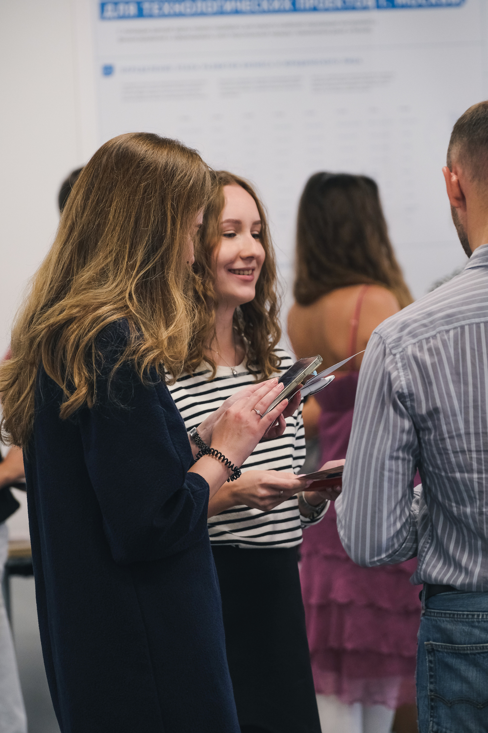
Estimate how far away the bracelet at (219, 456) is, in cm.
735.0
